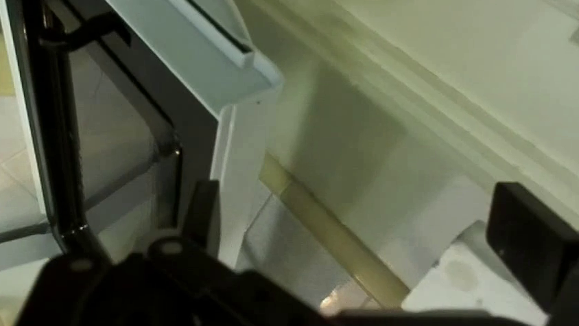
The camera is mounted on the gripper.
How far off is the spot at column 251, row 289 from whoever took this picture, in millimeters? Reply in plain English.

In this image, the depth of the spot at column 251, row 289 is roughly 94 mm.

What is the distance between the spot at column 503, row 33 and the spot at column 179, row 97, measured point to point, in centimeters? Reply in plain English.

The direct distance between the spot at column 503, row 33 and the spot at column 179, row 97 works out to 32.2 cm.

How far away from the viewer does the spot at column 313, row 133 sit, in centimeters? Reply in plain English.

The range from the camera to the spot at column 313, row 133 is 43.2 cm.

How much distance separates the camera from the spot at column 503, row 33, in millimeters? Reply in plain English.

The range from the camera to the spot at column 503, row 33 is 416 mm.

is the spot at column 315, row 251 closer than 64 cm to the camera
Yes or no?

Yes.

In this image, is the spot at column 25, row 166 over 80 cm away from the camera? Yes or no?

No.

